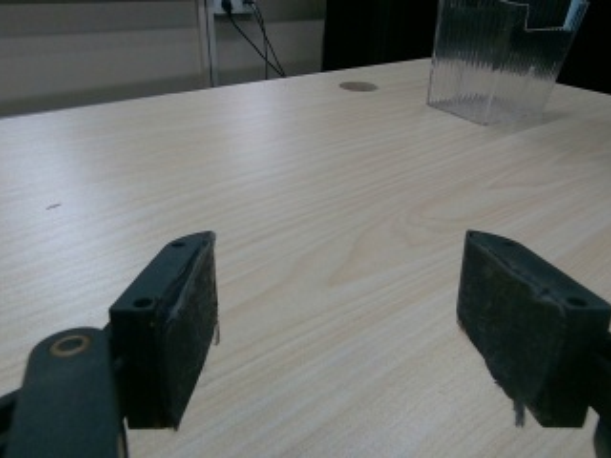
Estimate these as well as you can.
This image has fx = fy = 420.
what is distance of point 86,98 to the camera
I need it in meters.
1.304 meters
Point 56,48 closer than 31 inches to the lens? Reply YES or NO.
NO
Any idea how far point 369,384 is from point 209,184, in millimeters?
177 millimeters
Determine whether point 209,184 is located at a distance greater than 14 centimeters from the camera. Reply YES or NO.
YES
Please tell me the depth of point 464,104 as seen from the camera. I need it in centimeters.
40.5 centimeters
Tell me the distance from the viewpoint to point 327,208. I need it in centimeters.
25.5 centimeters
